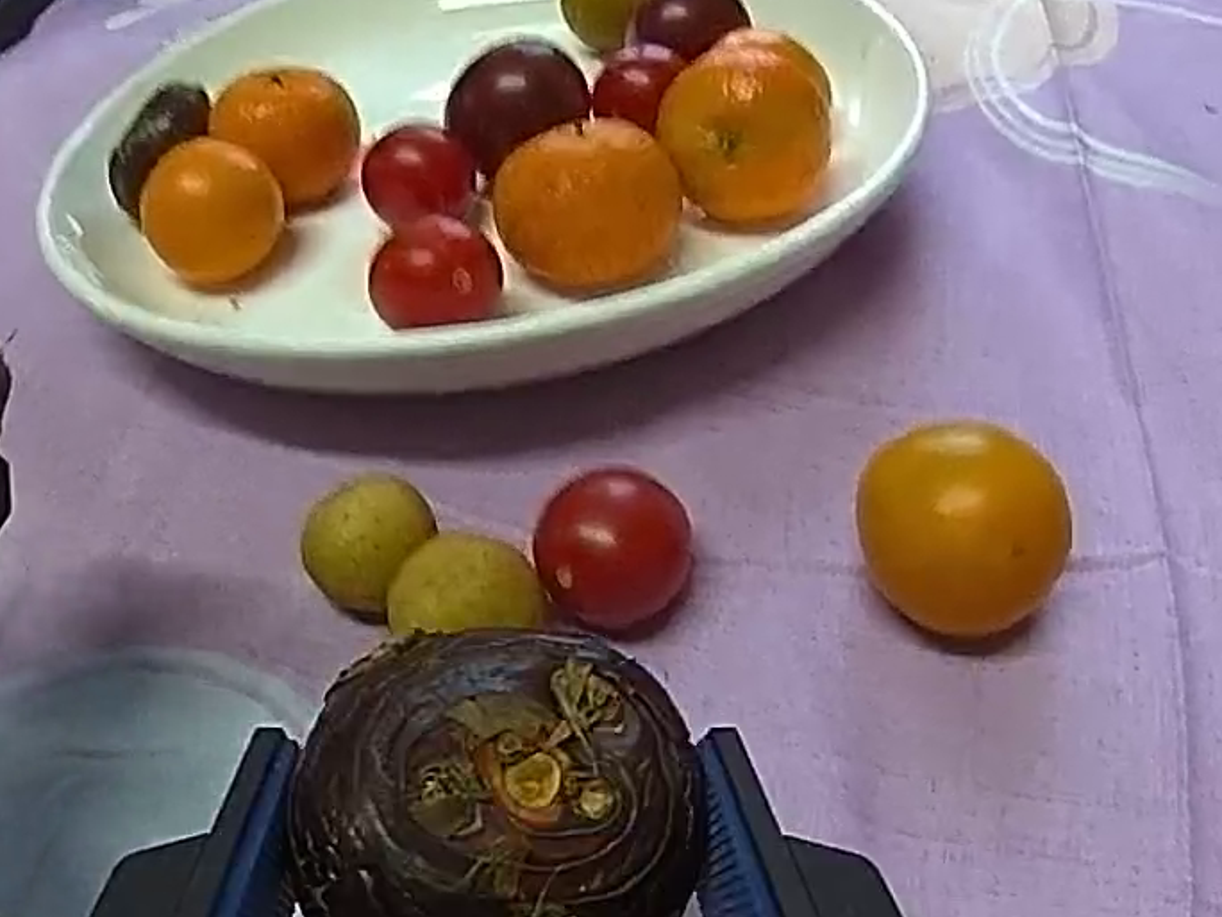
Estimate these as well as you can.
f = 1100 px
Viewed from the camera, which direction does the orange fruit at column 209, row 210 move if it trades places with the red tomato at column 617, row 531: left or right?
right
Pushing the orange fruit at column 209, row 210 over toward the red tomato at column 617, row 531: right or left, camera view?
right
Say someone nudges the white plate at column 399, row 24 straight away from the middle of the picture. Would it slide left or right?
left
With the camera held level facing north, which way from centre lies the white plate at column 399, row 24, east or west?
west
